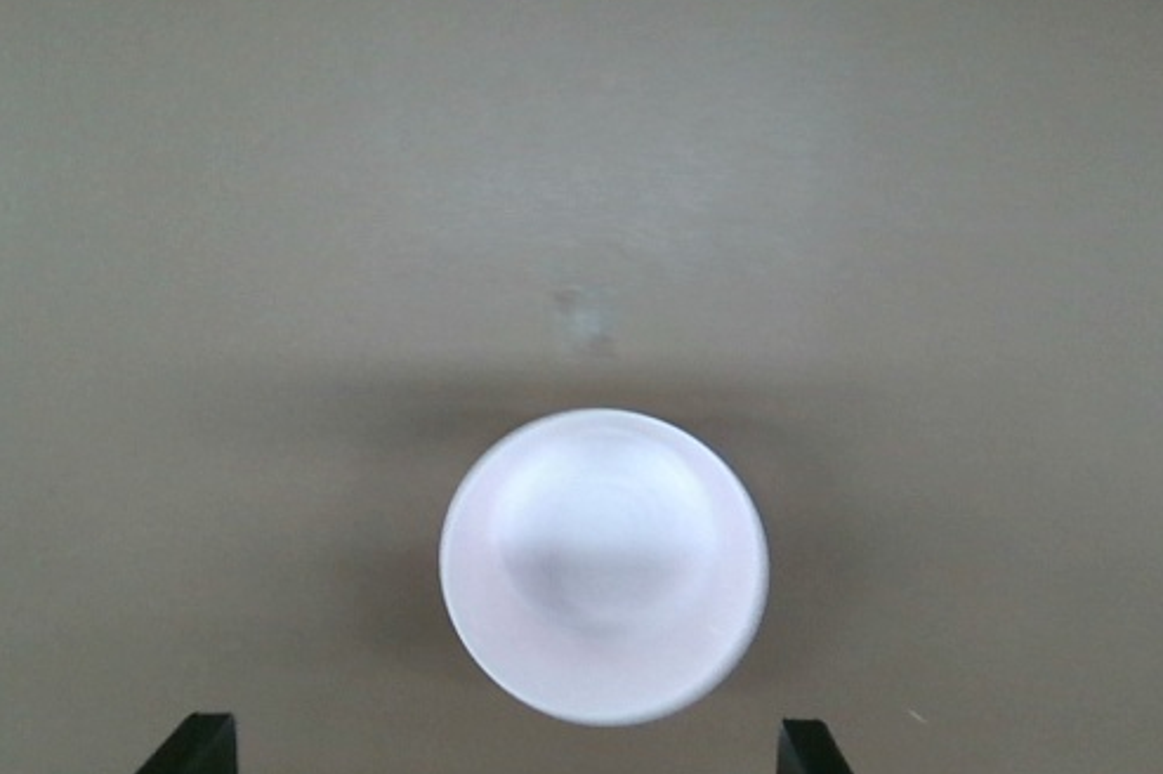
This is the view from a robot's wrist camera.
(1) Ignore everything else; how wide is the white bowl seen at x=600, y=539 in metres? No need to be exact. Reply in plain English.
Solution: It's about 0.13 metres across.
